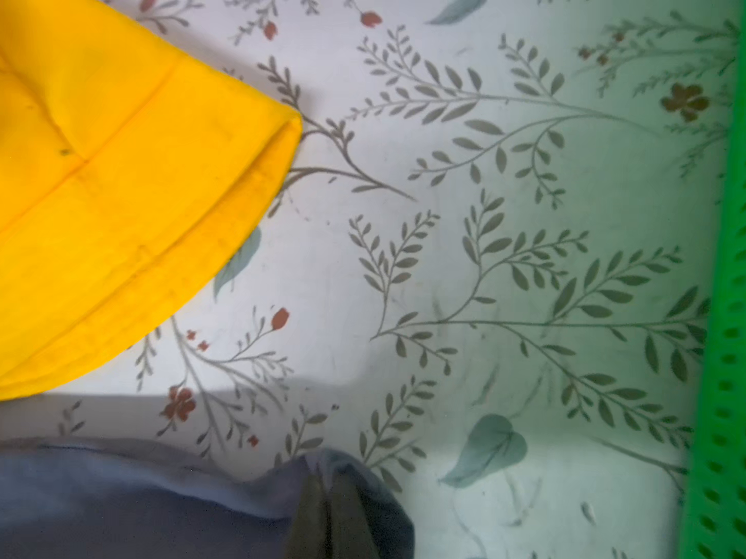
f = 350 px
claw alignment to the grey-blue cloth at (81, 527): 0.10 m to the left and 0.05 m down
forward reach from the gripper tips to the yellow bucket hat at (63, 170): 0.08 m
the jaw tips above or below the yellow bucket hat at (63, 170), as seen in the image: below
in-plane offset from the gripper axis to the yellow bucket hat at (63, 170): 0.10 m to the left and 0.07 m up
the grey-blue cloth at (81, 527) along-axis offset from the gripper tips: 0.02 m
